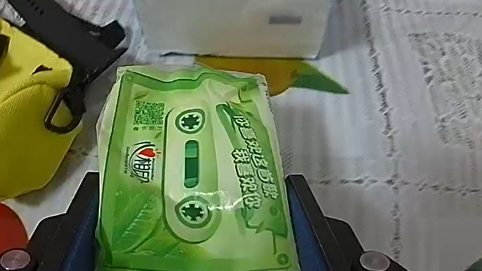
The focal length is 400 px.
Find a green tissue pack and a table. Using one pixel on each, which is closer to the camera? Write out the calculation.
Green tissue pack: pixel (196, 191), depth ≈ 10.4 cm
Table: pixel (481, 1), depth ≈ 23.0 cm
Compare the depths: 10.4 < 23.0
Closer: green tissue pack
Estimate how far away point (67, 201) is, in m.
0.157
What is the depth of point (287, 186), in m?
0.112
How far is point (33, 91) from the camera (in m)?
0.149
